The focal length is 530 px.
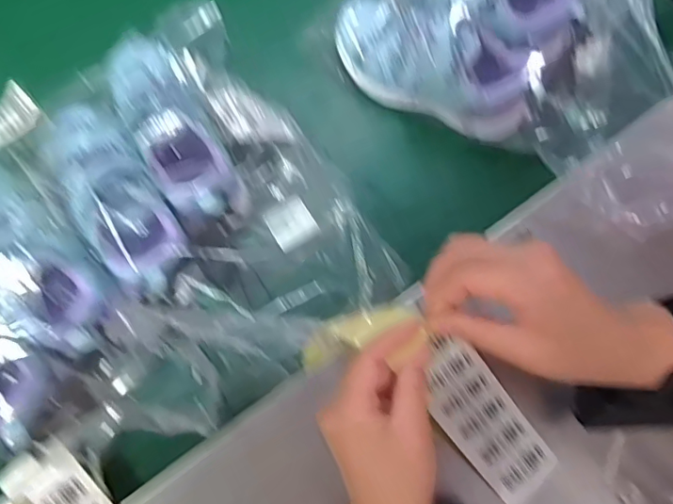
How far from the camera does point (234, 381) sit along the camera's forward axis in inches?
16.18

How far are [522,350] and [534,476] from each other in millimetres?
132

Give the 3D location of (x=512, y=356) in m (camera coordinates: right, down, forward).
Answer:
(0.106, 0.063, 0.321)

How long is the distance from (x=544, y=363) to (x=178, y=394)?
0.248 meters

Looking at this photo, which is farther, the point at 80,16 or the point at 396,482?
the point at 80,16

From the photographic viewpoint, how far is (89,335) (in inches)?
14.61

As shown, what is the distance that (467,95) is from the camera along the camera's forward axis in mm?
440

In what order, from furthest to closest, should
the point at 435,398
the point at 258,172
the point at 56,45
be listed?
the point at 56,45 > the point at 258,172 > the point at 435,398

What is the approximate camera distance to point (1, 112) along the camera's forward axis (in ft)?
1.397

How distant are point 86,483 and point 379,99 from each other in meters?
0.396

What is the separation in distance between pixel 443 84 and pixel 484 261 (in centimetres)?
19.4

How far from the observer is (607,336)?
30.6cm

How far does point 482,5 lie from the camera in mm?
447

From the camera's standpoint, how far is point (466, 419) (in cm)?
37.8

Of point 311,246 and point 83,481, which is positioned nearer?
point 83,481

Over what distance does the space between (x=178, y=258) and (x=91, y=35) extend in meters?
0.294

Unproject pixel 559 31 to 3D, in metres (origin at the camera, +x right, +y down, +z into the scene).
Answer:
(0.189, -0.187, 0.459)

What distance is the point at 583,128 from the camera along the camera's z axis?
0.472 metres

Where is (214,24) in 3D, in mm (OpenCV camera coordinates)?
(-104, -193, 454)

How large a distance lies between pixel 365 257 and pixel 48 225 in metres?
0.240

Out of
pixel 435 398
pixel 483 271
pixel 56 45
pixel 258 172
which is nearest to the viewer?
pixel 483 271

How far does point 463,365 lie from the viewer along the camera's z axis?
36.2 cm

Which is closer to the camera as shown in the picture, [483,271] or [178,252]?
[483,271]
